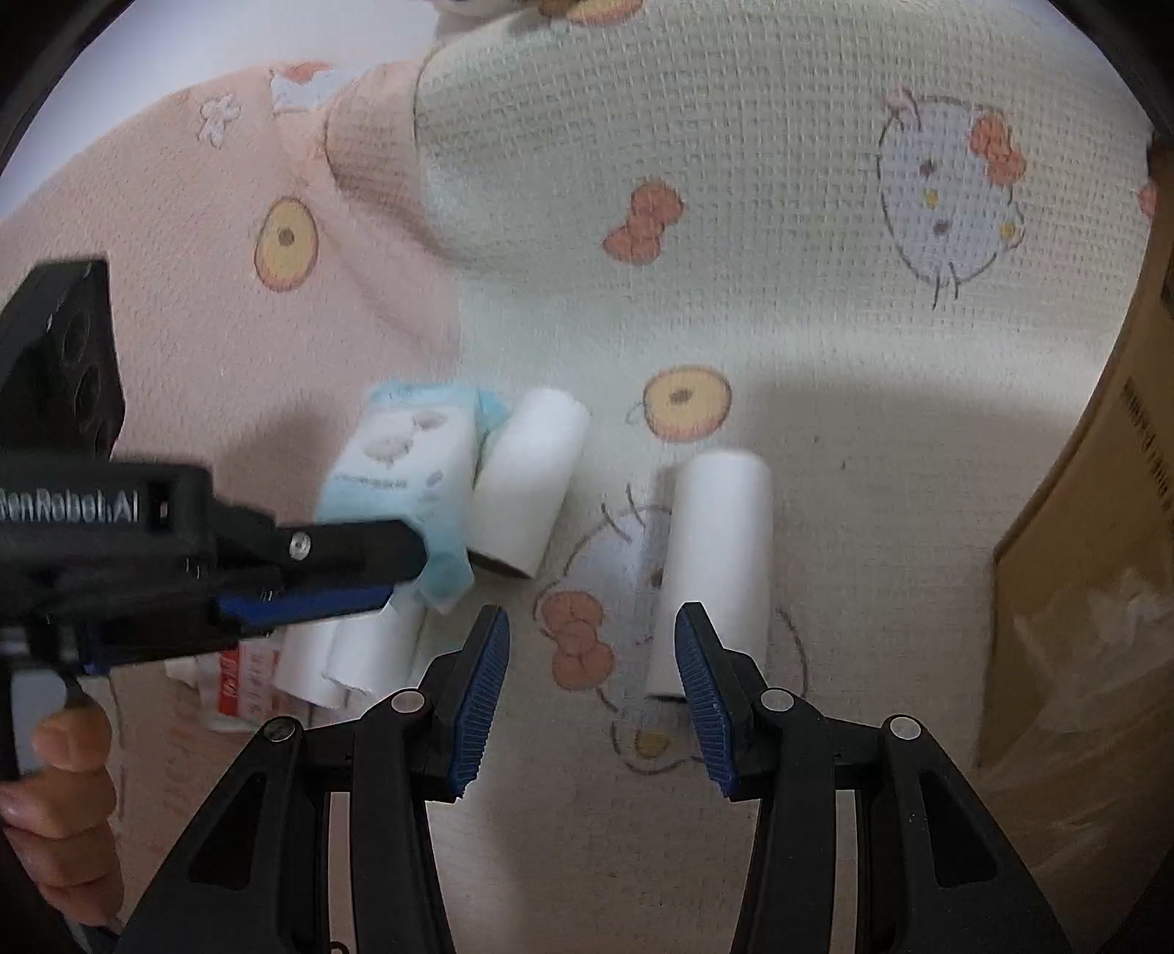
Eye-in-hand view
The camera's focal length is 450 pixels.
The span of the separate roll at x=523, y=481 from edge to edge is 1.7 in.
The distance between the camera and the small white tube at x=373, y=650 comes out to 7.7 in.
